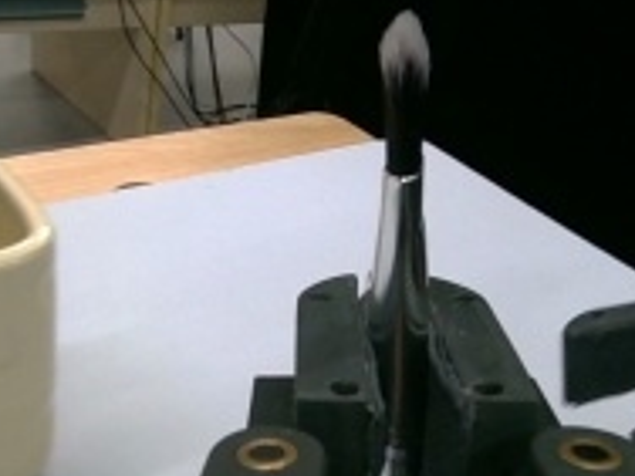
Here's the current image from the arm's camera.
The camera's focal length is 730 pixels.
Q: Estimate how far the thin black makeup brush near (400,180) lies from pixel (407,322) in the physical scene. In centimeters, please. A rough figure will do.
A: 2 cm
Q: Which one is closer up, pixel (140,32) or pixel (309,386)?
1) pixel (140,32) 2) pixel (309,386)
A: 2
Q: depth of the thin black makeup brush near (400,180)
1) 6 cm 2) 4 cm 3) 2 cm 4) 9 cm
A: 4
Q: Depth to pixel (420,403), please.
1) 5 cm 2) 9 cm 3) 2 cm 4) 3 cm
A: 2
Q: What depth does the camera see pixel (45,302) at?
1) 91 cm 2) 45 cm 3) 22 cm
A: 3
Q: How far away from the viewer does pixel (379,379) sit?
1) 9 cm 2) 4 cm 3) 6 cm
A: 1
